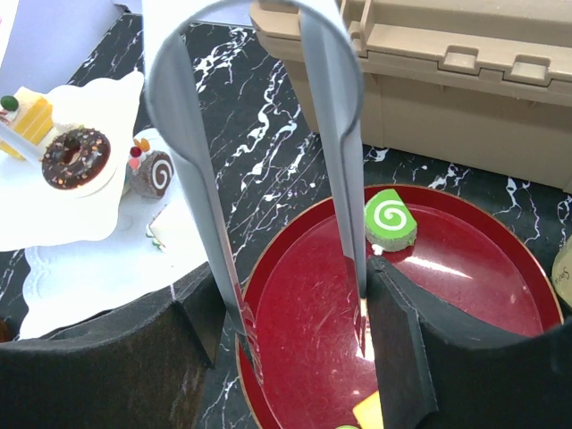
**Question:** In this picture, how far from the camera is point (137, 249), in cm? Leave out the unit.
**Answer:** 49.1

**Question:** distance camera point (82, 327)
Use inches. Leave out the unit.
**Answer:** 3.2

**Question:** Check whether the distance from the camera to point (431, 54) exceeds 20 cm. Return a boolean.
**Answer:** True

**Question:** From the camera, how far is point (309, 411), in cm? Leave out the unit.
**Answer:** 35.9

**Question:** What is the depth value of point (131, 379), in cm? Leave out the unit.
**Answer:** 7.1

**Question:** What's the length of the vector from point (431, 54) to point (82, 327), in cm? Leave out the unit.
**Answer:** 29.4

